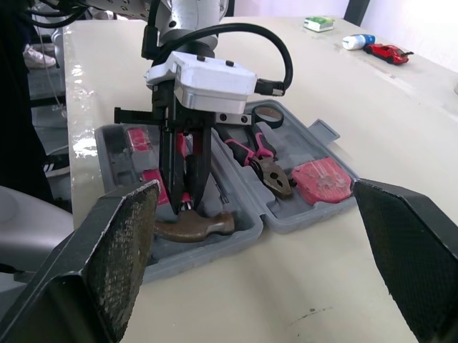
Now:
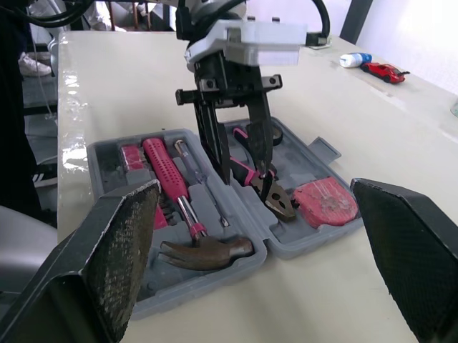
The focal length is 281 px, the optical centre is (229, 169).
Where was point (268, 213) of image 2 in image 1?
[265, 191]
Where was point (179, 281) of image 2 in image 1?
[183, 253]
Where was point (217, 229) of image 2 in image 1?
[217, 205]
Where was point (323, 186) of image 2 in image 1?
[320, 165]
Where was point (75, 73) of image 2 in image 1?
[80, 62]
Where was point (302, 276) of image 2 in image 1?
[298, 249]
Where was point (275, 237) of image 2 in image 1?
[272, 213]
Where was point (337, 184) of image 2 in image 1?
[334, 164]
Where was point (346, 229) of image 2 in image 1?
[341, 206]
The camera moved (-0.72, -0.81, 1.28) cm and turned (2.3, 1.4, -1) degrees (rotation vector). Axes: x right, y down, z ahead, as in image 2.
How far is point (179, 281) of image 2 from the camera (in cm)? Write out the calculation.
Match in image 1: (183, 253)
Lens distortion: small
Without the rotation = (183, 253) rotated by (-2.3, -1.4, 1) degrees = (174, 265)
Shift in y = 265 - 281 = -16 px
Pixels from centre = 265 - 169 = 96 px
Depth = (focal length * move down - pixels from centre * move ahead) / shift = (281 * (-0.81) - 96 * 1.28) / (-16) = (-227.61 - 122.88) / (-16) = -350.49 / (-16) = 21.9 cm
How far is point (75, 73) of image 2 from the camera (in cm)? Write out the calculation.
Match in image 1: (80, 62)
Lens distortion: small
Without the rotation = (80, 62) rotated by (-2.3, -1.4, 1) degrees = (75, 71)
Shift in y = 71 - 73 = -2 px, too small to triangulate
Depth: about 48.8 cm
